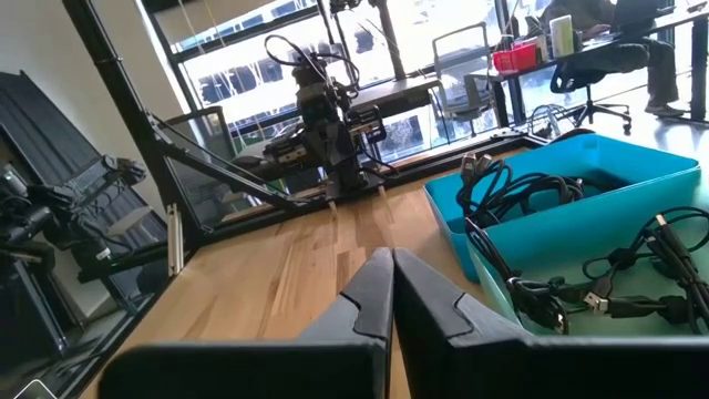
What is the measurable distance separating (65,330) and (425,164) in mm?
2960

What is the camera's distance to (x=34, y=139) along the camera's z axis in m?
2.332

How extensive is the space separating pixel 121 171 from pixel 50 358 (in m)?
2.564

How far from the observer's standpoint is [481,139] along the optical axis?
0.840 metres

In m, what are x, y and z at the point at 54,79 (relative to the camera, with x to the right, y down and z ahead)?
(-2.346, -0.927, 2.718)

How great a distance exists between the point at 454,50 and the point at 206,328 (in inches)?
131.28

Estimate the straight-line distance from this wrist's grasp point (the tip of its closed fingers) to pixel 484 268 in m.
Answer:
0.221

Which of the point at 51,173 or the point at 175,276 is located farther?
the point at 51,173

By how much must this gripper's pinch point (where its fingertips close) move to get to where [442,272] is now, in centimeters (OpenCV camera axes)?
(8.8, 6.8, 32.3)

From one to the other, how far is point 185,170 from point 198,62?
3210 mm

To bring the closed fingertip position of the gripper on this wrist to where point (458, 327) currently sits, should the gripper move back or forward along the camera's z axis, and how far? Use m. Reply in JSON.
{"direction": "back", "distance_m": 0.048}

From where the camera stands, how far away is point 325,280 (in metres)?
0.495

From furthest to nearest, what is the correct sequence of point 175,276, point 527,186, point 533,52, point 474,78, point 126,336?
1. point 474,78
2. point 533,52
3. point 175,276
4. point 126,336
5. point 527,186

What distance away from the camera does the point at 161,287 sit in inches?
25.49

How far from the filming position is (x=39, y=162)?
230.1 cm

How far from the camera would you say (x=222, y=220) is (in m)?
0.877

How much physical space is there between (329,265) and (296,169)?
6.93 inches

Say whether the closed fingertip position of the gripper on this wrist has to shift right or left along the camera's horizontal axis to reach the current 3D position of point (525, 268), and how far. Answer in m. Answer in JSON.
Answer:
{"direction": "right", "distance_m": 0.158}

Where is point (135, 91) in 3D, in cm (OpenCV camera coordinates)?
(-43.4, -21.0, 68.5)

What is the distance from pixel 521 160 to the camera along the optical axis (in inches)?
20.58

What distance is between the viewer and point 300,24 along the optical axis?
3.413 meters

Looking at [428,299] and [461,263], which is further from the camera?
[461,263]

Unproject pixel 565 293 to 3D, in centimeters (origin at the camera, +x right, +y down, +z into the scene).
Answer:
(18.2, 8.2, 31.6)

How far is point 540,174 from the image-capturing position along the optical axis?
1.557 ft

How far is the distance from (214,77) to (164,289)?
3376 mm

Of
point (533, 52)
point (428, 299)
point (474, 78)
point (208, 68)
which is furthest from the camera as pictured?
point (208, 68)

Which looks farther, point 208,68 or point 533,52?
point 208,68
